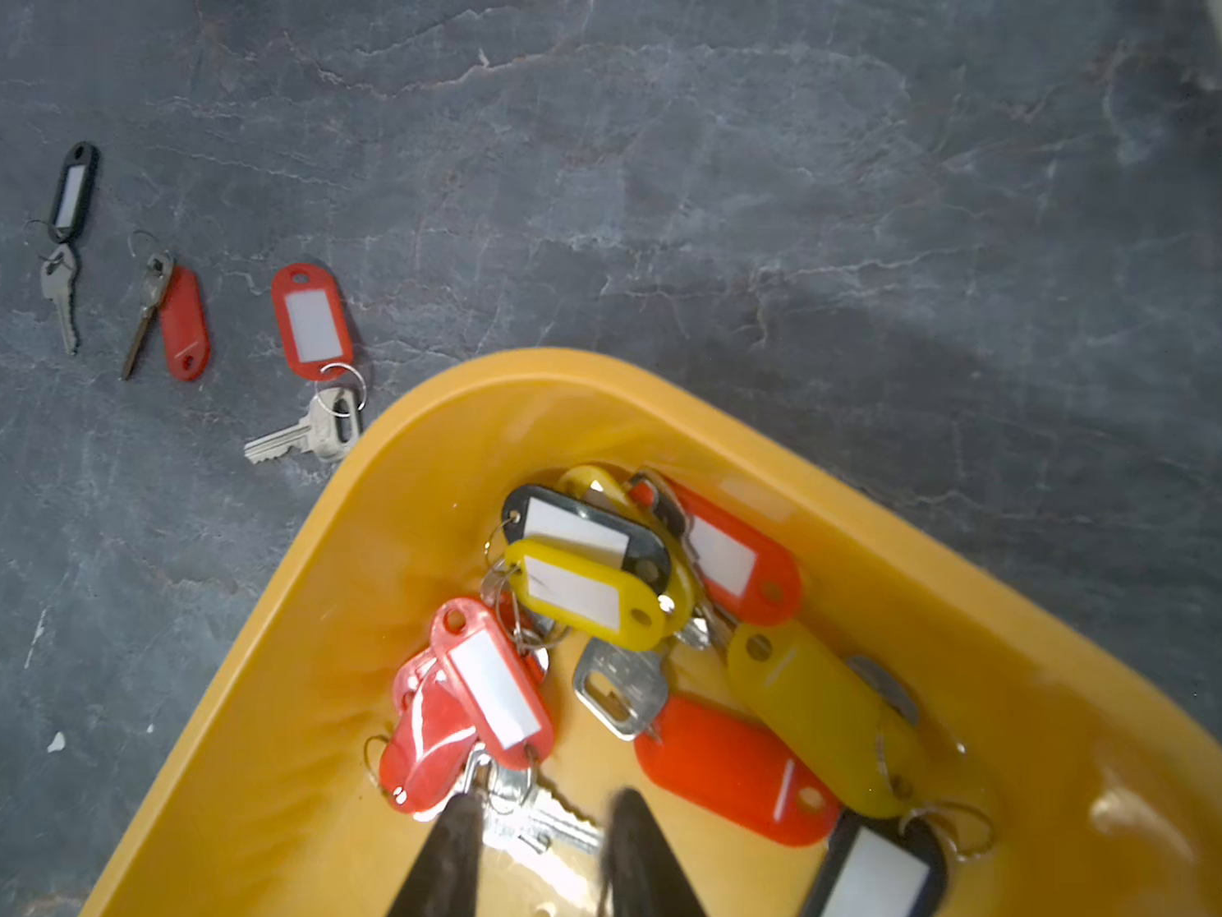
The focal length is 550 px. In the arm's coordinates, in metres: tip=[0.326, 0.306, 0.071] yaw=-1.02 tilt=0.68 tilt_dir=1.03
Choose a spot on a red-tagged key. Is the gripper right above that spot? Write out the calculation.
Red-tagged key: pixel (710, 758)
Spot straight below the gripper: (619, 723)
Error right in the image ≈ 0.024 m
Error up in the image ≈ -0.005 m
Image right, in the arm's axes = (cos(yaw), sin(yaw)) = (cos(-1.02), sin(-1.02)) = (0.523, -0.852)
Image up, in the arm's axes = (-sin(yaw), cos(yaw)) = (0.852, 0.523)
Move = error right * image right + error up * image up = 0.024 * (0.523, -0.852) + (-0.005) * (0.852, 0.523) = (0.008, -0.023) m
Goal = tip + move = (0.326, 0.306) + (0.008, -0.023) = (0.334, 0.283) m
Distance to move = sqrt(0.008^2 + (-0.023)^2) = 0.024 m
Lined up (within 0.02 m)? 0.024 >= 0.02, so no
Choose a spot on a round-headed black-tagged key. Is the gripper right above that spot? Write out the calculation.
Round-headed black-tagged key: pixel (540, 515)
Spot straight below the gripper: (619, 723)
Error right in the image ≈ -0.018 m
Error up in the image ≈ 0.051 m
Image right, in the arm's axes = (cos(yaw), sin(yaw)) = (cos(-1.02), sin(-1.02)) = (0.523, -0.852)
Image up, in the arm's axes = (-sin(yaw), cos(yaw)) = (0.852, 0.523)
Move = error right * image right + error up * image up = -0.018 * (0.523, -0.852) + 0.051 * (0.852, 0.523) = (0.034, 0.042) m
Goal = tip + move = (0.326, 0.306) + (0.034, 0.042) = (0.360, 0.348) m
Distance to move = sqrt(0.034^2 + 0.042^2) = 0.054 m
Lined up (within 0.02 m)? 0.054 >= 0.02, so no
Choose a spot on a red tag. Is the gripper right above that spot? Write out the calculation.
Red tag: pixel (310, 316)
Spot straight below the gripper: (619, 723)
Error right in the image ≈ -0.109 m
Error up in the image ≈ 0.120 m
Image right, in the arm's axes = (cos(yaw), sin(yaw)) = (cos(-1.02), sin(-1.02)) = (0.523, -0.852)
Image up, in the arm's axes = (-sin(yaw), cos(yaw)) = (0.852, 0.523)
Move = error right * image right + error up * image up = -0.109 * (0.523, -0.852) + 0.120 * (0.852, 0.523) = (0.045, 0.156) m
Goal = tip + move = (0.326, 0.306) + (0.045, 0.156) = (0.371, 0.462) m
Distance to move = sqrt(0.045^2 + 0.156^2) = 0.162 m
Lined up (within 0.02 m)? 0.162 >= 0.02, so no
